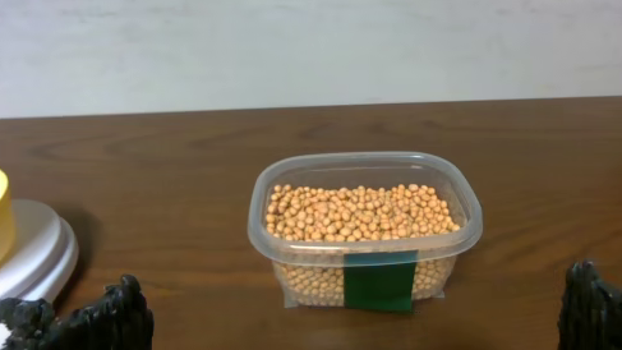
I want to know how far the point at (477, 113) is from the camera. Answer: Around 578 mm.
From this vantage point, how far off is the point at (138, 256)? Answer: 363 mm.
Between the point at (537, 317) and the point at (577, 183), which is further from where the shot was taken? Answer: Looks like the point at (577, 183).
